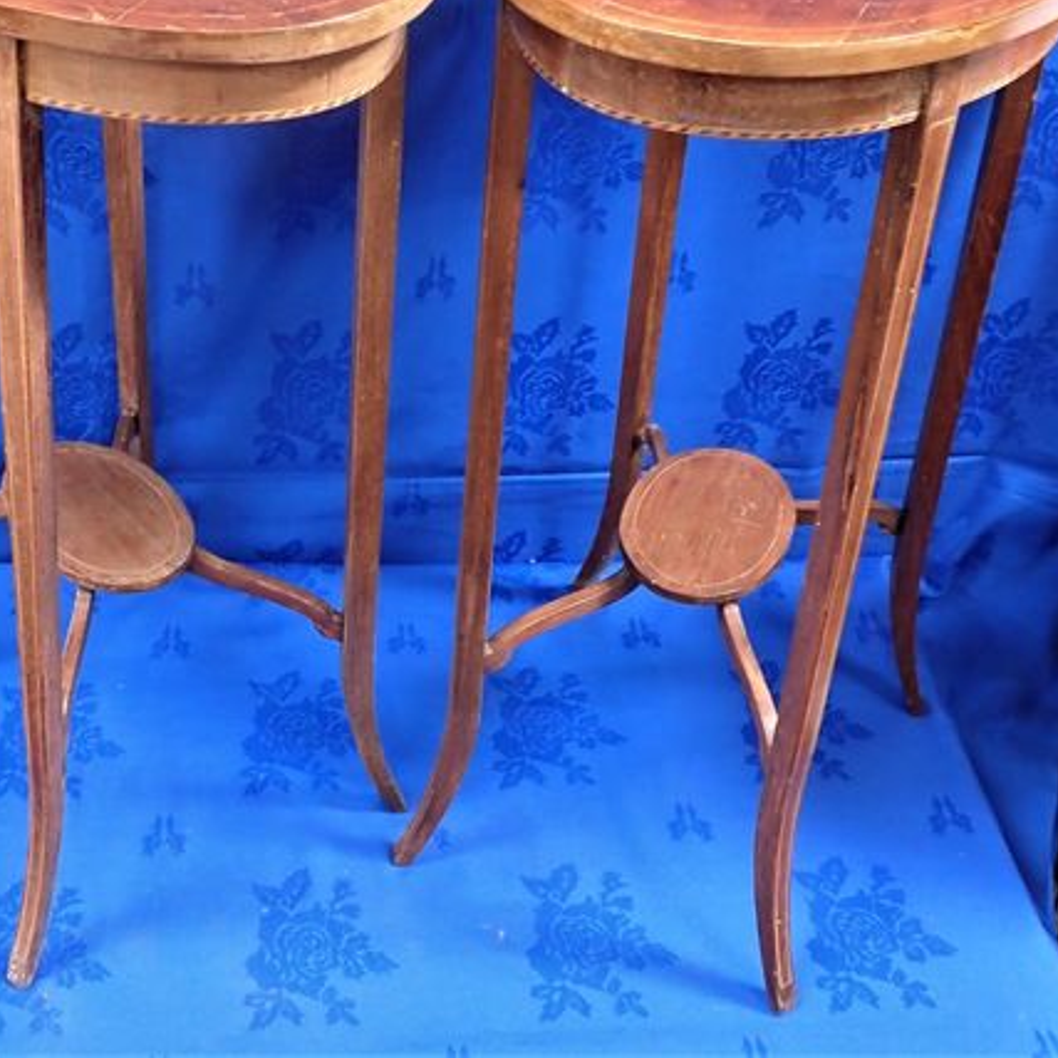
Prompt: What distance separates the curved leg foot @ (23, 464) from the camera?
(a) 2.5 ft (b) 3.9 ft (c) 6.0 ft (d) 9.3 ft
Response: c

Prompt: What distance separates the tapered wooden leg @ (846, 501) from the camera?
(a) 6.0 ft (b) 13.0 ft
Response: a

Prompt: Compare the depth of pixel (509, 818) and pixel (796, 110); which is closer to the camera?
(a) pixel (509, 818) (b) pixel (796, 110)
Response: b

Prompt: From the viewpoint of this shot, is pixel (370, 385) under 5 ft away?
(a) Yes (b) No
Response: b

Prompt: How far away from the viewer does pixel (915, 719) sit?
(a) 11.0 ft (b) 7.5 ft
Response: b

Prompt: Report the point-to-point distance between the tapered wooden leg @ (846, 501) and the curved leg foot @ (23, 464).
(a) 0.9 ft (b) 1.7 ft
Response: b

